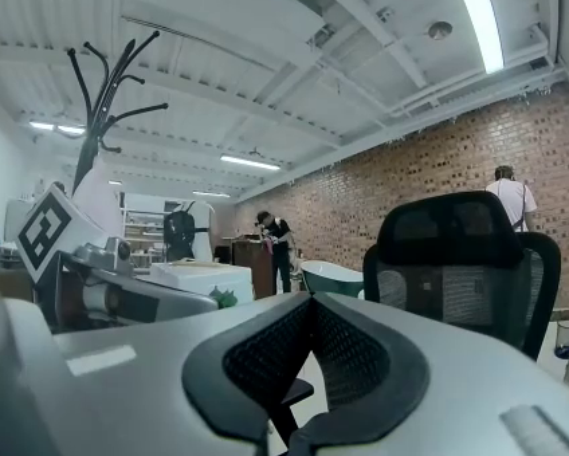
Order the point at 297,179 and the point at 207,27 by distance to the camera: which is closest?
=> the point at 207,27
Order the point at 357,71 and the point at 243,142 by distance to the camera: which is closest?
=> the point at 357,71
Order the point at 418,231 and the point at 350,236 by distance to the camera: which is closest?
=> the point at 418,231
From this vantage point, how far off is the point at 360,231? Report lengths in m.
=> 3.04 metres
